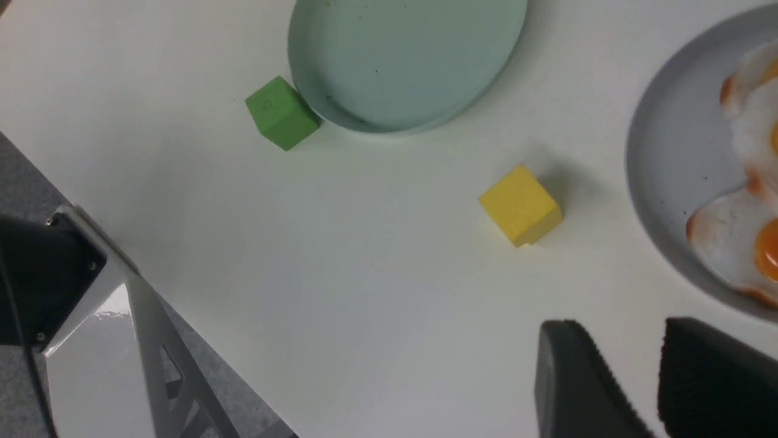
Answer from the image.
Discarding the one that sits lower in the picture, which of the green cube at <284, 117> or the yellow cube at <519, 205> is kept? The green cube
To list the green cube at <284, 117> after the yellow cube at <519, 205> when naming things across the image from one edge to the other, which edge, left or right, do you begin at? Right
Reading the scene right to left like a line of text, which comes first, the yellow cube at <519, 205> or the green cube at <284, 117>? The yellow cube
